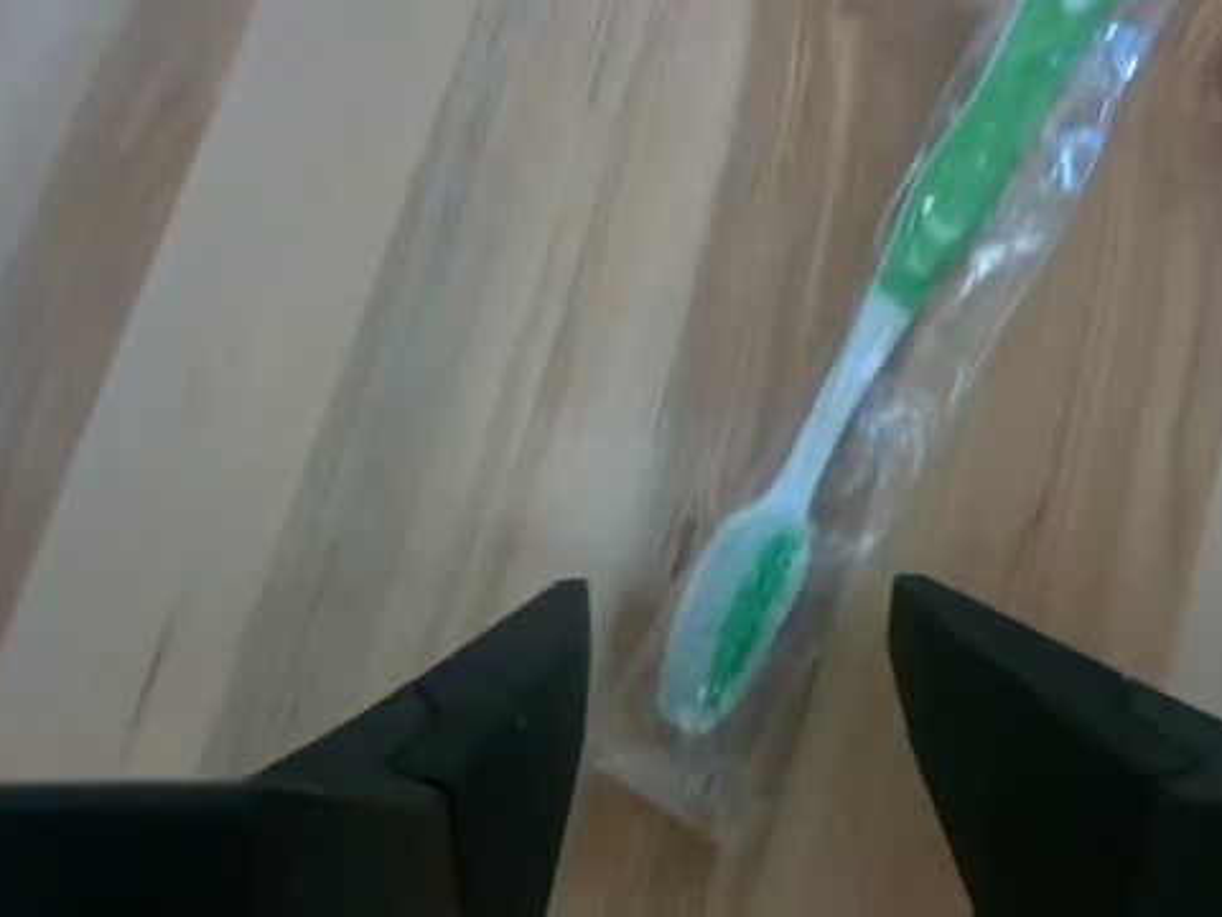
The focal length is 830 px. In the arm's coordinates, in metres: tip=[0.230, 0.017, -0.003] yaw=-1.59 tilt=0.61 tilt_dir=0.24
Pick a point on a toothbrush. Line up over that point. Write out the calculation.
Toothbrush: at (747, 584)
Spot straight below the gripper: (755, 612)
Error right in the image: about -0.001 m
Error up in the image: about 0.003 m
Image right, in the arm's axes = (cos(yaw), sin(yaw)) = (cos(-1.59), sin(-1.59)) = (-0.019, -1.000)
Image up, in the arm's axes = (-sin(yaw), cos(yaw)) = (1.000, -0.019)
Move = error right * image right + error up * image up = -0.001 * (-0.019, -1.000) + 0.003 * (1.000, -0.019) = (0.003, 0.001) m
Goal = tip + move = (0.230, 0.017) + (0.003, 0.001) = (0.233, 0.018) m
Length of the move = sqrt(0.003^2 + 0.001^2) = 0.003 m
Already lined up (within 0.02 m)? 0.003 < 0.02, so yes
